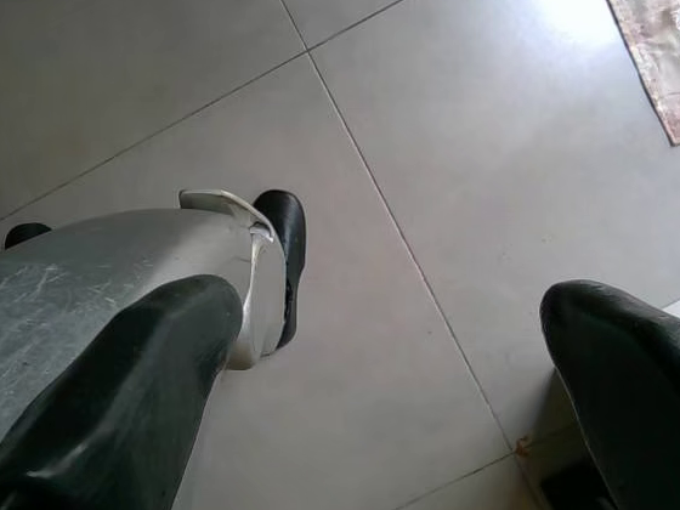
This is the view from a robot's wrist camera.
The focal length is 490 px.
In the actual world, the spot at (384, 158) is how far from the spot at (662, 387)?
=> 57.4 centimetres.
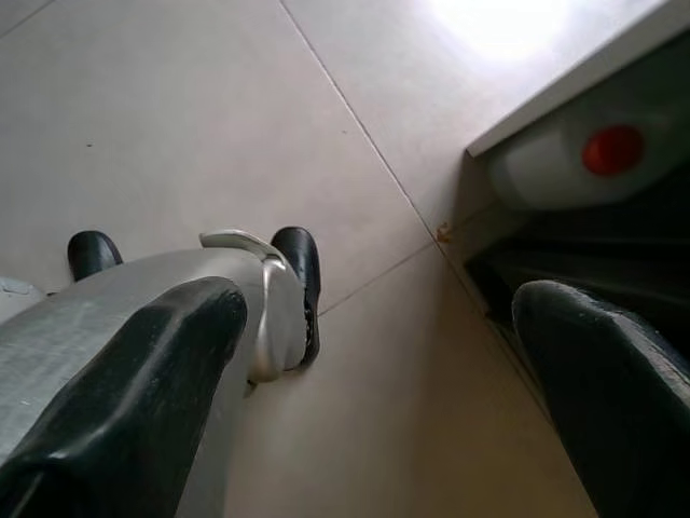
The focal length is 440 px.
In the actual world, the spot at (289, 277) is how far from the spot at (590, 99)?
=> 30.3 centimetres.
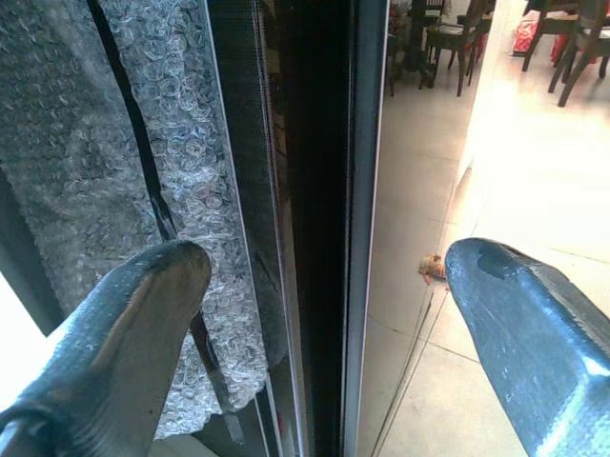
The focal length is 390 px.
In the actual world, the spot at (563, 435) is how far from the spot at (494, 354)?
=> 2.0 centimetres.
